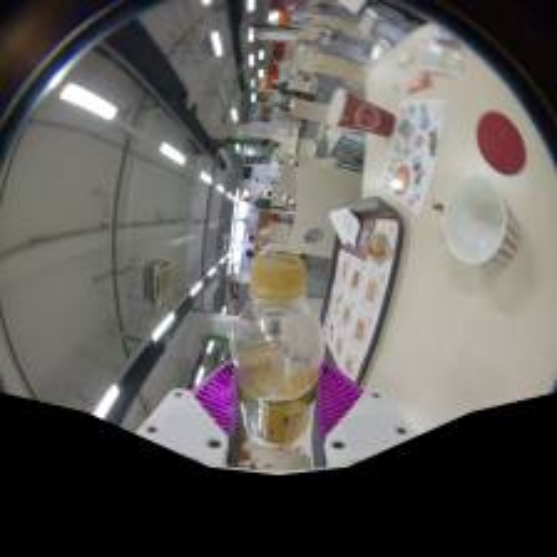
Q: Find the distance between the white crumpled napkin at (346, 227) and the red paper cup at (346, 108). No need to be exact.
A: 28 cm
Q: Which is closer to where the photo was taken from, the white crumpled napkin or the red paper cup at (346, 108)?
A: The red paper cup
